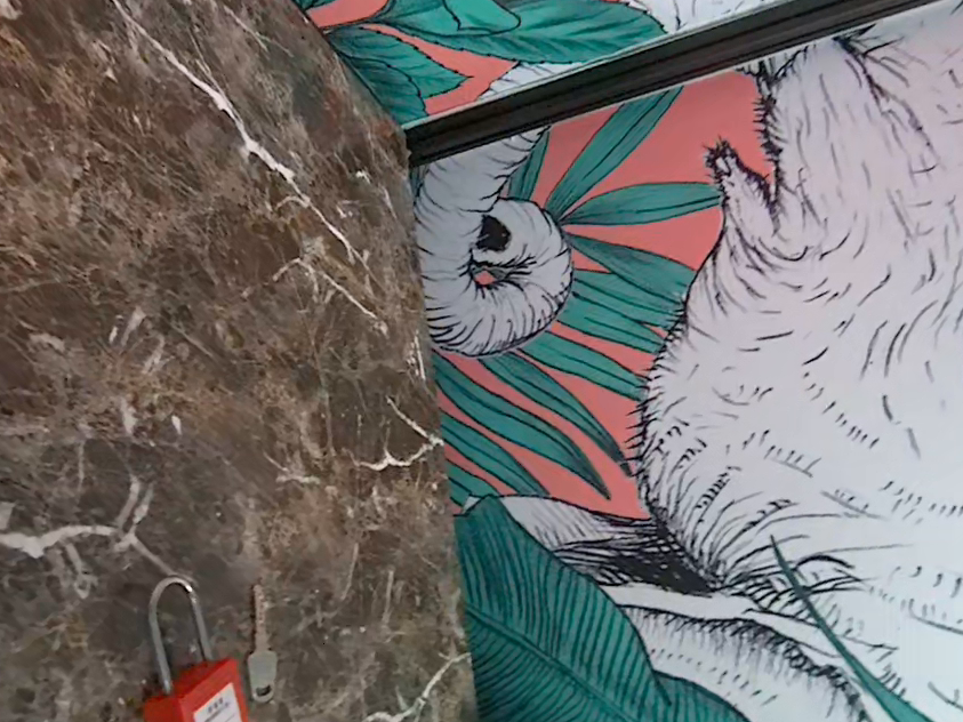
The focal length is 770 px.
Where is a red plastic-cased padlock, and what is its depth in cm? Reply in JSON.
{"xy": [199, 716], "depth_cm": 31.2}
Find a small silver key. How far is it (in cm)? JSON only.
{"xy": [259, 650], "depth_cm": 38.9}
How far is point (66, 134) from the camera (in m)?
0.332
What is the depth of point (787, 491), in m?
0.691
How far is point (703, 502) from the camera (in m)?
0.713
